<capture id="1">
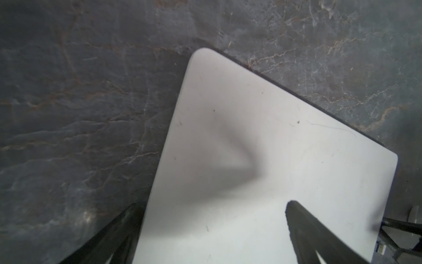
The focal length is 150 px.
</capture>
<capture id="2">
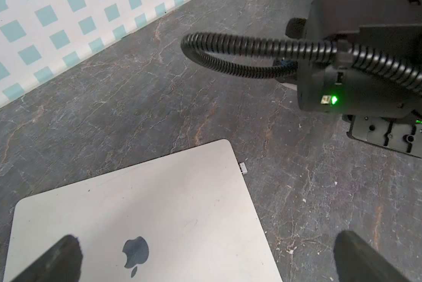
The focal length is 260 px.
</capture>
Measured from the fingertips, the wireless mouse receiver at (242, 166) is 27.9 cm away.
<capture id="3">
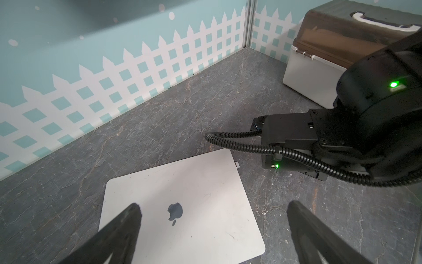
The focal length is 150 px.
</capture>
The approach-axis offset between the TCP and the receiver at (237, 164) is 22.9 cm.
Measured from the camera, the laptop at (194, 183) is 34.6 cm away.
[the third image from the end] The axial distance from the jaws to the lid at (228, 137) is 3.5 cm.
